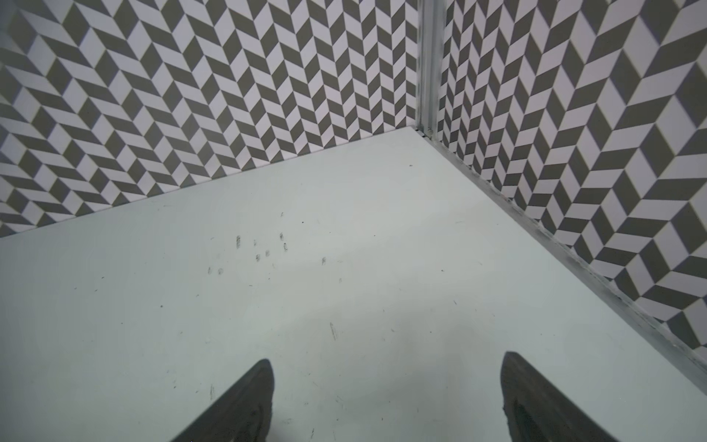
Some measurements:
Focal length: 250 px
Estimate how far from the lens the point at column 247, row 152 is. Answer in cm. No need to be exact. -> The point at column 247, row 152 sits about 44 cm away.
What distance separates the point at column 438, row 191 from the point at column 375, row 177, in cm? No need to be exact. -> Roughly 9 cm in a straight line.
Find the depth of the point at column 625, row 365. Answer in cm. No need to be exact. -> The camera is 18 cm from the point at column 625, row 365.
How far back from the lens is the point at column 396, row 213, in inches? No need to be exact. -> 12 in, roughly.
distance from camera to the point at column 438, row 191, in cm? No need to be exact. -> Approximately 33 cm.
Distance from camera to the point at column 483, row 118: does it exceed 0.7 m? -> No
